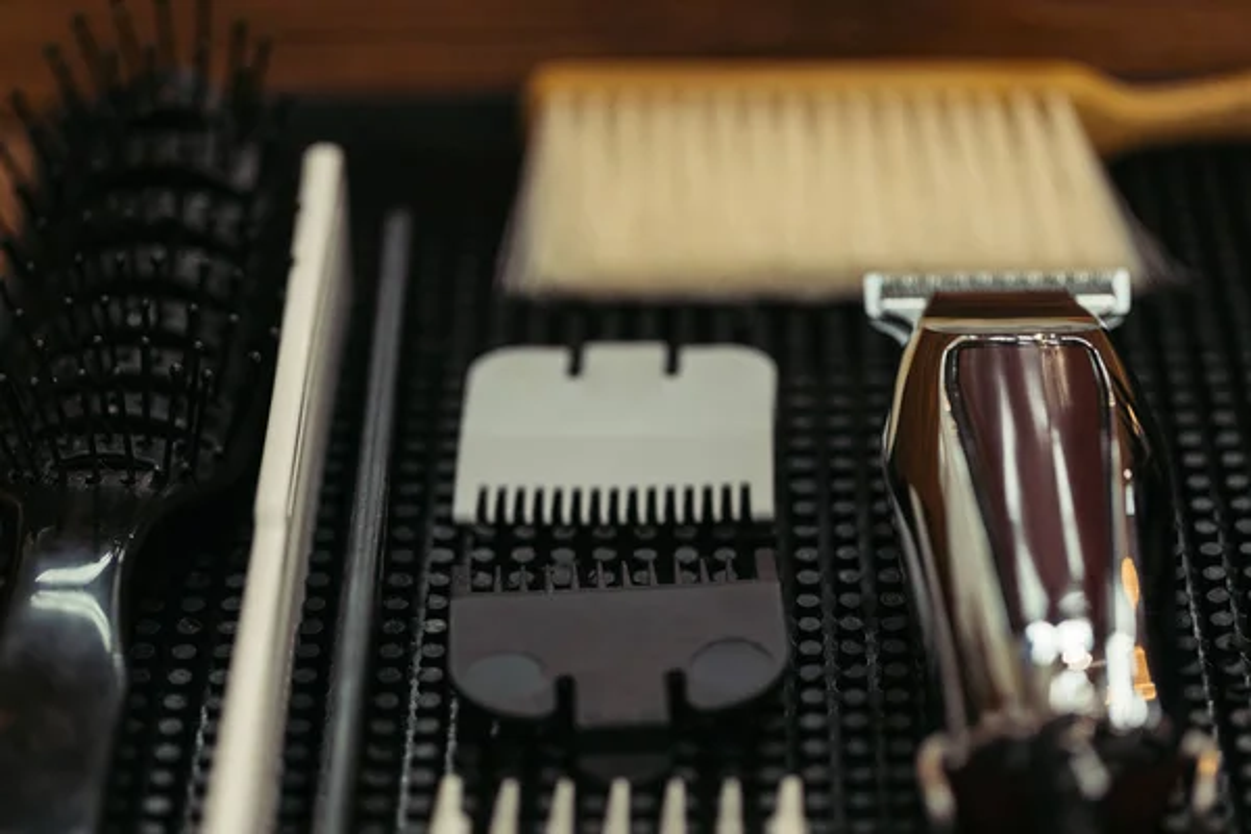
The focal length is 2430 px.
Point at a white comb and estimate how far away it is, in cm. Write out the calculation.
Location: (616, 434)
Opposite edges: (461, 443), (770, 426)
Span in pixels = √((770 − 461)² + (443 − 426)²) = 309 px
Real span ≈ 5.0 cm
Depth = focal length × real span / span in pixels = 2430 × 5.0 / 309 = 39.3 cm
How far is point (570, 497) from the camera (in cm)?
38.5
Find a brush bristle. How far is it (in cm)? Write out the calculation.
Location: (803, 190)
Opposite edges: (522, 197), (1110, 190)
Span in pixels = √((1110 − 522)² + (197 − 190)²) = 588 px
Real span ≈ 10.4 cm
Depth = focal length × real span / span in pixels = 2430 × 10.4 / 588 = 43.0 cm
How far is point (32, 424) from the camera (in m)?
0.378
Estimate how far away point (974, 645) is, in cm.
34.0
